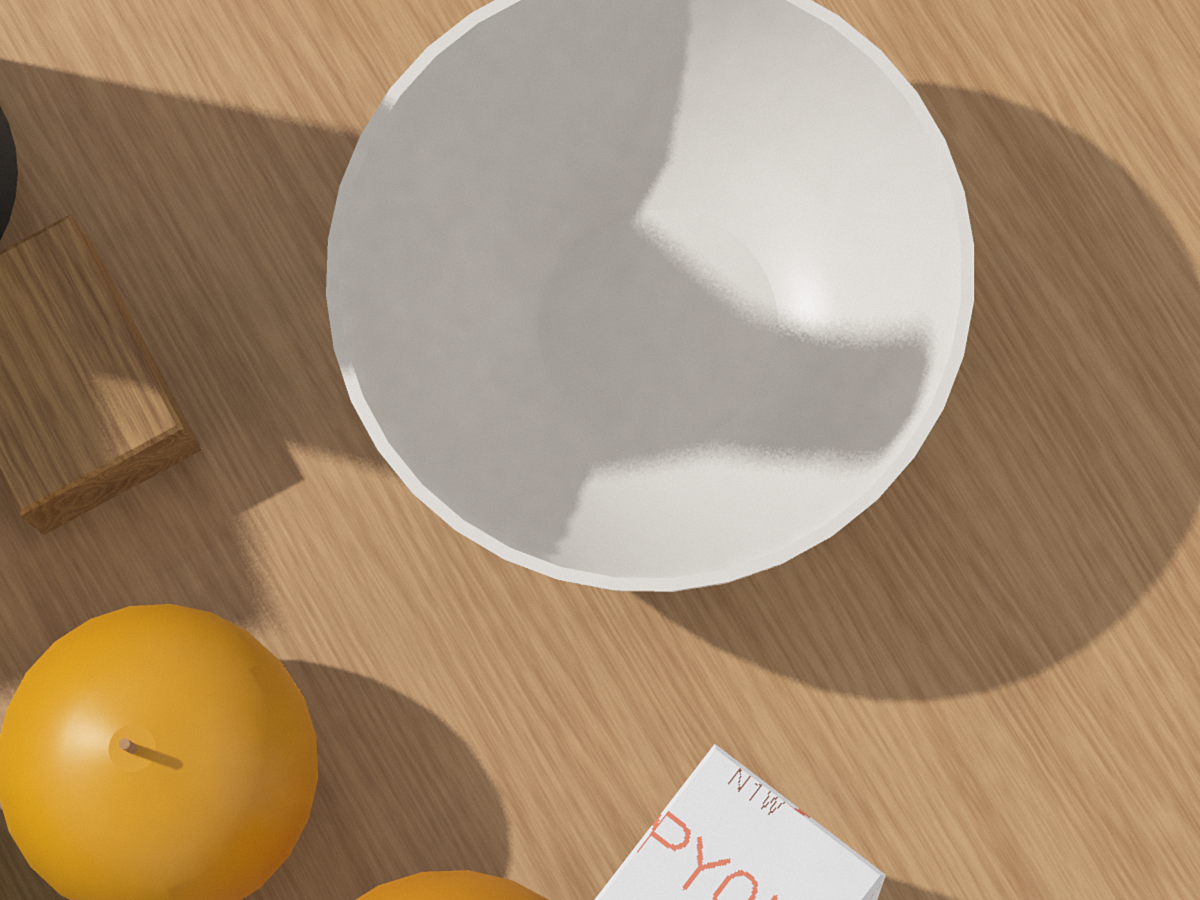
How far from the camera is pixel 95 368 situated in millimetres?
905

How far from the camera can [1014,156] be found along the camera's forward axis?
3.070 ft

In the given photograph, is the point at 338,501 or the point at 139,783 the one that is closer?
the point at 139,783

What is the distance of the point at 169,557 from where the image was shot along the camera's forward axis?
92.8cm

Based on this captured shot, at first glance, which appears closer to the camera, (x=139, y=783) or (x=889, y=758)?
(x=139, y=783)

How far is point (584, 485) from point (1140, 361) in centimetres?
14.2

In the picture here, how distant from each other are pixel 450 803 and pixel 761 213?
0.545 feet

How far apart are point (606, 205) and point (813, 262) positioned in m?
0.054

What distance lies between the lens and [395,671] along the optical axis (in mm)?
919

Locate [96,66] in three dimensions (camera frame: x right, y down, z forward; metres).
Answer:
(-0.129, -0.098, 0.952)

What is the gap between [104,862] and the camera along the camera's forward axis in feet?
2.797

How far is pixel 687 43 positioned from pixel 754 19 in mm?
22

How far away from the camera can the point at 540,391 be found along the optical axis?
3.037 feet

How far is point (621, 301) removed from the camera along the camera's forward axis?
0.930 metres

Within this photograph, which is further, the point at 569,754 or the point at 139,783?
the point at 569,754

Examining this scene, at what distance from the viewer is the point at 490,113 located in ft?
2.996

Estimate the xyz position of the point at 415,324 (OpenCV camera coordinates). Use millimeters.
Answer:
(-45, -31, 911)
